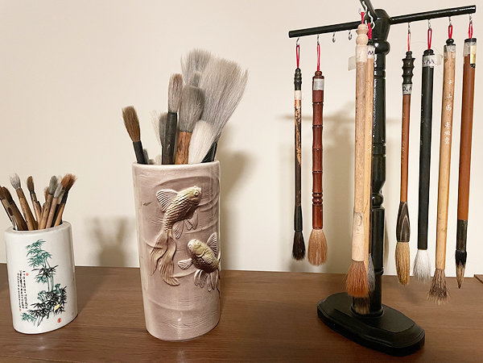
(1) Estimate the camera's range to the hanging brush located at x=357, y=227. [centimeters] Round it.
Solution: The depth is 54 cm.
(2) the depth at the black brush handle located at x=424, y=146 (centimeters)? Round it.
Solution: 57 cm, roughly.
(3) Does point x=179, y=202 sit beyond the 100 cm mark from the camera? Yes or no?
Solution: No
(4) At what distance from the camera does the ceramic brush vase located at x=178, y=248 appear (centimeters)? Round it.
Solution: 56 cm from the camera.
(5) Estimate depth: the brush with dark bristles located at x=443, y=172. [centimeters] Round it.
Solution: 55 cm, roughly.
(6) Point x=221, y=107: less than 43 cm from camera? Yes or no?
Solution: No
